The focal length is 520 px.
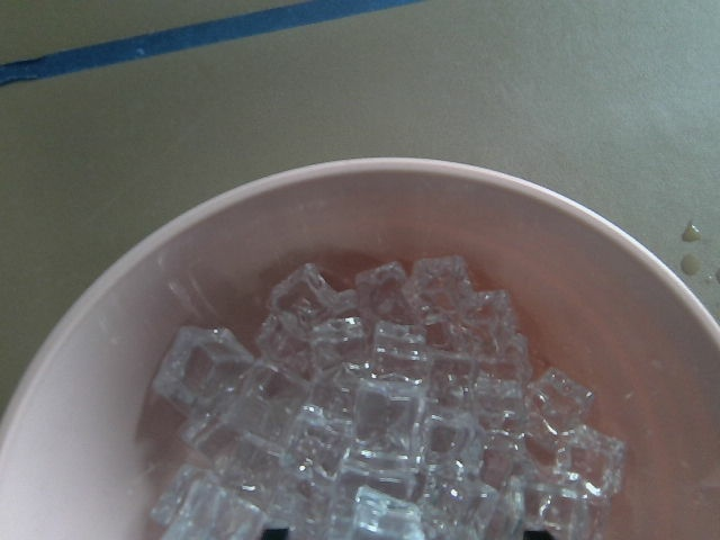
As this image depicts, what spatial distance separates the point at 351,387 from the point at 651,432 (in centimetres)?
10.0

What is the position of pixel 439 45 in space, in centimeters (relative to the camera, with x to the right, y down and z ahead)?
(3.6, -10.2, 23.7)

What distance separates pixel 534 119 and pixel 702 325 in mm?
134

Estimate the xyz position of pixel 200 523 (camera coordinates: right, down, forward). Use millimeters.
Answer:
(-53, 85, 172)

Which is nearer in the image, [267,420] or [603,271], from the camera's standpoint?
[603,271]

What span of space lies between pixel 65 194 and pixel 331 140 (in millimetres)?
118

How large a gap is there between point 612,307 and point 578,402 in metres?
0.051

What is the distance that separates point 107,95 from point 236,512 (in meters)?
0.182

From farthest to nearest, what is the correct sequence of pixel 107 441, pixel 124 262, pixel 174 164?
pixel 174 164, pixel 107 441, pixel 124 262

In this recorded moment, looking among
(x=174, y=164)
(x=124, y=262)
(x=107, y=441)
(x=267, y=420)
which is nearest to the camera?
(x=124, y=262)

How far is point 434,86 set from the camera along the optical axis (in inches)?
9.29

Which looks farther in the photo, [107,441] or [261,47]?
[261,47]

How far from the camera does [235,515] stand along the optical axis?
0.571ft

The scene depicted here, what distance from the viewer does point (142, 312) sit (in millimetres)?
146

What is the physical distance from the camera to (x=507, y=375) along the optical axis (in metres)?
0.191

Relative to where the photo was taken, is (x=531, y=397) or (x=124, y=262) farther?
(x=531, y=397)

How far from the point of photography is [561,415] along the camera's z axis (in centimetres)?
18.9

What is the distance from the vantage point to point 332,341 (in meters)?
0.188

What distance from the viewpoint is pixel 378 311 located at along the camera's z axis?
0.191 meters

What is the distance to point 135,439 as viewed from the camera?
0.577 feet

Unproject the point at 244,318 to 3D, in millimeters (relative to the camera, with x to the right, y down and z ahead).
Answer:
(-42, 18, 187)

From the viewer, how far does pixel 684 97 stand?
9.50 inches

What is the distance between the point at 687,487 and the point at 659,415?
0.94 inches
